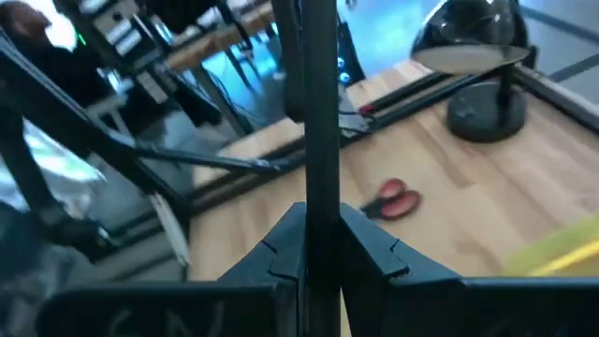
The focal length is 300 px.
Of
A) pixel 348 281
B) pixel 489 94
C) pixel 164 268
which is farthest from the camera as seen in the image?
pixel 164 268

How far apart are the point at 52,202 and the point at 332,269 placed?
2.507ft

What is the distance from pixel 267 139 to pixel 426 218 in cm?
42.2

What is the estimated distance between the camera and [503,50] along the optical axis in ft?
1.110

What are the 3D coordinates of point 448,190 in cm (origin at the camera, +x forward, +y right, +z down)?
(49.4, 24.6, 3.8)

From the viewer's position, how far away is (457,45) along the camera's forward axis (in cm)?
33.5

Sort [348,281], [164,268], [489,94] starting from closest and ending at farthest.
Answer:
[348,281] < [489,94] < [164,268]

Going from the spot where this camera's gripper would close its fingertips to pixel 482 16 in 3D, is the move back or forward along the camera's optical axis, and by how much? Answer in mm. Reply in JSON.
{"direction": "forward", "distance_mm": 216}

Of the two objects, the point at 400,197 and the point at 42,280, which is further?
the point at 42,280

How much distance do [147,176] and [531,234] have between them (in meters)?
0.638

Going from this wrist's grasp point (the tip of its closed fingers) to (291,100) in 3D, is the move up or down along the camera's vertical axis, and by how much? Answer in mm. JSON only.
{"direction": "up", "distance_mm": 140}

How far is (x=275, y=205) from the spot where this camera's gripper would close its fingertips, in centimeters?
52.1

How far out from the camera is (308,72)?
0.086 meters

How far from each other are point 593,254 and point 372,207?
0.280 meters

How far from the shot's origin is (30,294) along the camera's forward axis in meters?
1.953

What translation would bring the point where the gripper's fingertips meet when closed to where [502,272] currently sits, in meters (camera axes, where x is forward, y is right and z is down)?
(0.283, 0.255, 0.119)

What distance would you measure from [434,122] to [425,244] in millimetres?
259

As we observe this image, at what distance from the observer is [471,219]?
451 millimetres

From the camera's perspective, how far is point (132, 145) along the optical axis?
542 millimetres

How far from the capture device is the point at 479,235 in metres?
0.432

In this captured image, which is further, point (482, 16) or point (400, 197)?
point (400, 197)

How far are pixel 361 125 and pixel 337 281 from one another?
0.573 meters

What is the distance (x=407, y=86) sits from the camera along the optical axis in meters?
0.662

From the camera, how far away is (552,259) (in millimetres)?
367

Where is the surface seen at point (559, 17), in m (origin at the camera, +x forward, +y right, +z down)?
(1.803, 1.561, -0.891)

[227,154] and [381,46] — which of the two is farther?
[381,46]

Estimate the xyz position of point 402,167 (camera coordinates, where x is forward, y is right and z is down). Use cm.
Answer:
(55.8, 19.2, 0.0)
